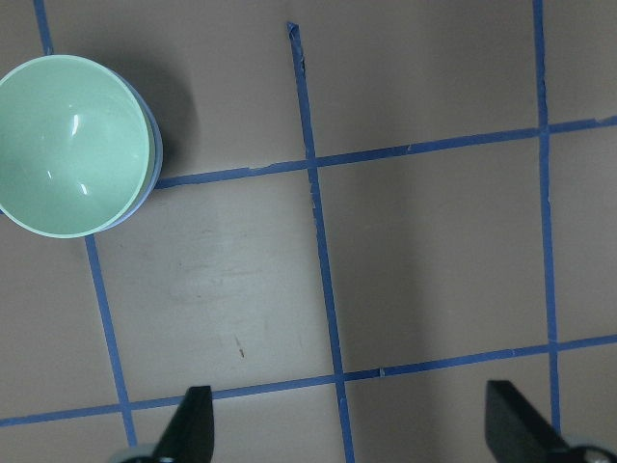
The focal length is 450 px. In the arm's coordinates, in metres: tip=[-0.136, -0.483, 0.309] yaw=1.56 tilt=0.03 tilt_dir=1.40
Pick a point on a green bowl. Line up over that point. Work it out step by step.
Green bowl: pixel (67, 146)
Where the gripper would land: (317, 252)
Gap right in the picture ≈ -0.243 m
Gap up in the picture ≈ 0.114 m
Picture right, in the arm's axes = (cos(yaw), sin(yaw)) = (cos(1.56), sin(1.56)) = (0.011, 1.000)
Picture up, in the arm's axes = (-sin(yaw), cos(yaw)) = (-1.000, 0.011)
Move = gap right × picture right + gap up × picture up = -0.243 × (0.011, 1.000) + 0.114 × (-1.000, 0.011) = (-0.117, -0.242) m
Target = tip + move = (-0.136, -0.483) + (-0.117, -0.242) = (-0.253, -0.725) m
Distance to move = √((-0.117)² + (-0.242)²) = 0.269 m
Already lined up (within 0.02 m)? 0.269 ≥ 0.02, so no
